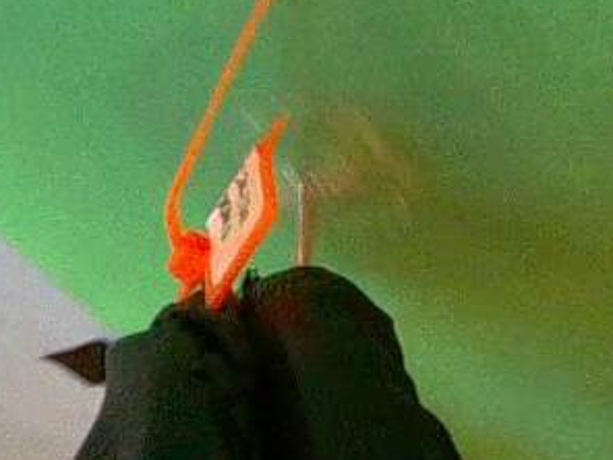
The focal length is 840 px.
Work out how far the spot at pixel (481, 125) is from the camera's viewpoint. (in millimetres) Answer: 96 millimetres.
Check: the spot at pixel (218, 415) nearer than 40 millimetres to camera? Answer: No.
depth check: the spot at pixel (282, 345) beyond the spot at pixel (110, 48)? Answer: No.
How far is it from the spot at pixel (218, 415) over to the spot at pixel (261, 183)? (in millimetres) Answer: 33 millimetres.
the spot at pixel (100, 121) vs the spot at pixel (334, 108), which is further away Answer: The spot at pixel (100, 121).
